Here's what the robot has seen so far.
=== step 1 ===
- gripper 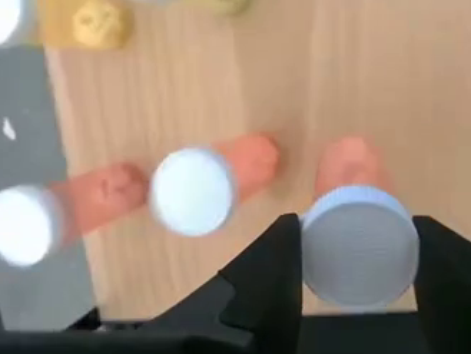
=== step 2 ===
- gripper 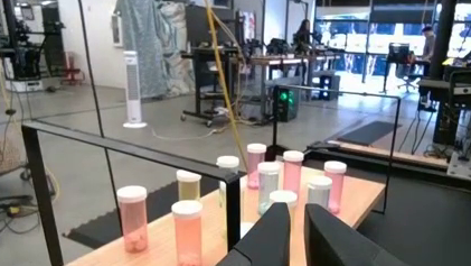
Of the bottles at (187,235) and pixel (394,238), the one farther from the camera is pixel (394,238).
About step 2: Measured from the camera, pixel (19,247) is 196 centimetres away.
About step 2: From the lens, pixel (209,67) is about 507 centimetres away.
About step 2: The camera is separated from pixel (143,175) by 300 centimetres.
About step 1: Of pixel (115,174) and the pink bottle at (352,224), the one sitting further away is pixel (115,174).
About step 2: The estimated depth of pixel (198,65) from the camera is 489 centimetres.
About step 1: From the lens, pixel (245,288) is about 7 centimetres away.
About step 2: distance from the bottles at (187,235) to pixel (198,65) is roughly 469 centimetres
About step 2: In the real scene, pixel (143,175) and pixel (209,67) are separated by 245 centimetres, point to point.
